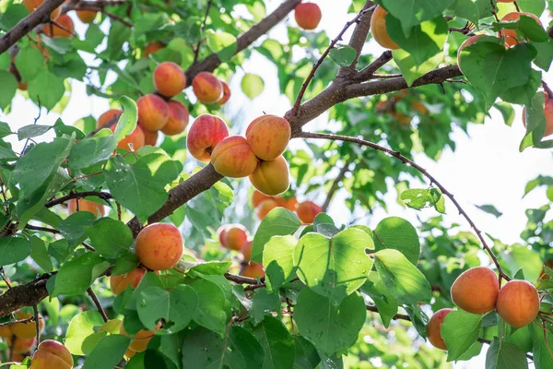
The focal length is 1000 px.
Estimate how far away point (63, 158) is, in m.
0.92
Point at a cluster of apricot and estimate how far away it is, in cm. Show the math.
Location: (488, 300)
Endpoints: (432, 315), (536, 291)
Size in pixels = sqrt((536 - 432)**2 + (315 - 291)**2) = 107 px
Real size ~ 10.9 cm
Distance = focal length * real size / size in pixels = 1000 * 10.9 / 107 = 101.9 cm
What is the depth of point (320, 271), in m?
0.90
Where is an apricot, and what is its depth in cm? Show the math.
Location: (159, 246)
Endpoints: (138, 257), (181, 235)
Size in pixels = sqrt((181 - 138)**2 + (257 - 235)**2) = 48 px
Real size ~ 4.6 cm
Distance = focal length * real size / size in pixels = 1000 * 4.6 / 48 = 95.8 cm
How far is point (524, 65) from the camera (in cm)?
90.9
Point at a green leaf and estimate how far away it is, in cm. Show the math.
Location: (334, 262)
Endpoints: (297, 270), (373, 247)
Size in pixels = sqrt((373 - 297)**2 + (270 - 247)**2) = 79 px
Real size ~ 7.2 cm
Distance = focal length * real size / size in pixels = 1000 * 7.2 / 79 = 91.1 cm
